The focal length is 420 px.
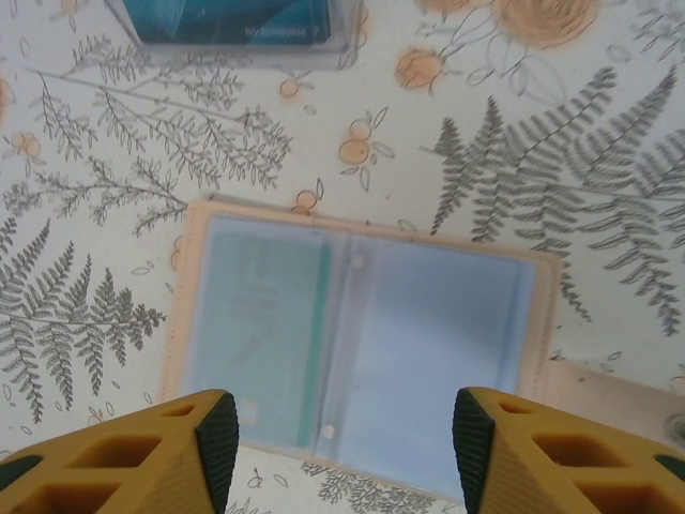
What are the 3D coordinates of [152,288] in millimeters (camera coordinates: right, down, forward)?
(-92, 16, 202)

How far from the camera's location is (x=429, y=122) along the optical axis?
17.8 centimetres

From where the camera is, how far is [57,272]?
0.213 meters

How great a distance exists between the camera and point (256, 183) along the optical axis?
19.3 centimetres

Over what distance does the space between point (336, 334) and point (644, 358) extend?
0.119 metres

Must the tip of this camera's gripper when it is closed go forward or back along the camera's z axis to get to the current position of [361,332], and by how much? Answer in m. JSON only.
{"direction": "forward", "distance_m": 0.081}

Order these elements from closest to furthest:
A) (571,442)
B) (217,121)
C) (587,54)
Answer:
(571,442)
(587,54)
(217,121)

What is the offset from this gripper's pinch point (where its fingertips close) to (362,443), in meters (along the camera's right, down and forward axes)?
(0.007, 0.043, 0.080)

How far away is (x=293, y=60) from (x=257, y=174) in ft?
0.176

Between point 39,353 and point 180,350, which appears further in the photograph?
point 39,353

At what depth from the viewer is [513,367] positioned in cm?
16.7

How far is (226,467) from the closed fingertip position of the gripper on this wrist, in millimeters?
28

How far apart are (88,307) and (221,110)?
0.385ft

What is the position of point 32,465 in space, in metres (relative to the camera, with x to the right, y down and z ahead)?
(-0.046, 0.031, 0.061)

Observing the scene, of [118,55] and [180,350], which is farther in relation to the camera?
[118,55]

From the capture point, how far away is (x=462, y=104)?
0.176m

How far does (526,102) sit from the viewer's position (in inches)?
6.73

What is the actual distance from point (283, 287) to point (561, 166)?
0.124 metres

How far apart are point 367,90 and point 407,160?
0.118 feet

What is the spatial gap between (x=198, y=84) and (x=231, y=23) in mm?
35

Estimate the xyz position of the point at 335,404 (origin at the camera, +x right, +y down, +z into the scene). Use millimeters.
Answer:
(-3, 62, 176)

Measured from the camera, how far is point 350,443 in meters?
0.174

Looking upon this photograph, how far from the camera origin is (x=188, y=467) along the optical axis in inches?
2.69

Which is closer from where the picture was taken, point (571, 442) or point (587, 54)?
point (571, 442)

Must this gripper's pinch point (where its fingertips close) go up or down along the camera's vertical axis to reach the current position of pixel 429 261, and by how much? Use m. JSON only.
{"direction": "up", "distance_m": 0.032}

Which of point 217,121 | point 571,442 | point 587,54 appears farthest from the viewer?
point 217,121

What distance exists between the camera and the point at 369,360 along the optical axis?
173 mm
